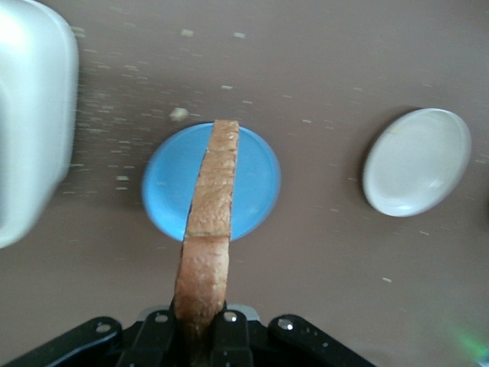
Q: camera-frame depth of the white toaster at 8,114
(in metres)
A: approx. 0.254 m
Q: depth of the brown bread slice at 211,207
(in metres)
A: approx. 0.145 m
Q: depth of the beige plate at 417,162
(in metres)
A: approx. 0.569 m
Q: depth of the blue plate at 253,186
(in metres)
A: approx. 0.510 m
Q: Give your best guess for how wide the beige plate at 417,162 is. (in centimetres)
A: approx. 20.4 cm
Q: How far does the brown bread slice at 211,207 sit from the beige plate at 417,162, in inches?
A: approx. 21.6 in
